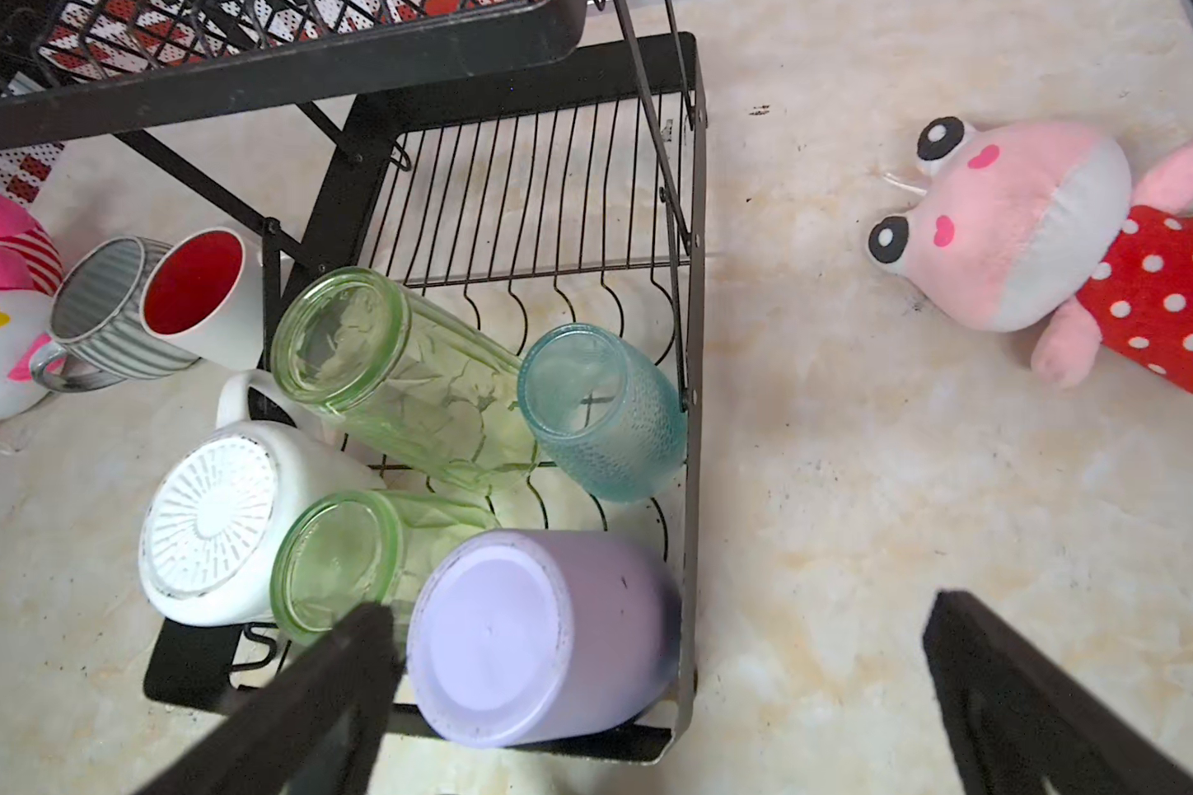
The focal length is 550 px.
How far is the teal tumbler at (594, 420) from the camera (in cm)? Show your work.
Physical span ≈ 6.3 cm
Edges: (554, 461), (653, 362)
Apparent span = √((653 - 554)² + (461 - 362)²) = 140 px
Depth = focal length · physical span / apparent span = 550 · 6.3 / 140 = 24.8 cm
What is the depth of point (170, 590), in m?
0.263
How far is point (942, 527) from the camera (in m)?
0.303
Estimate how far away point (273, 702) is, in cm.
7.0
